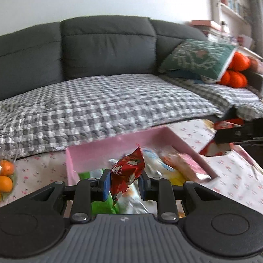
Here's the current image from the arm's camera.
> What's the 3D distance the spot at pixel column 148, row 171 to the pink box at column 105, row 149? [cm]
11.9 centimetres
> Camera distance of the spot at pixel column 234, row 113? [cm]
57.9 centimetres
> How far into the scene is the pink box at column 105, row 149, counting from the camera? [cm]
33.8 centimetres
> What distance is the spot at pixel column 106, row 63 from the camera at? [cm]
76.0 centimetres
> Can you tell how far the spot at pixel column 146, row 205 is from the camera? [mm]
220 millimetres
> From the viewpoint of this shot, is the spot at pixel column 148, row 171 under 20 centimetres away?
nope
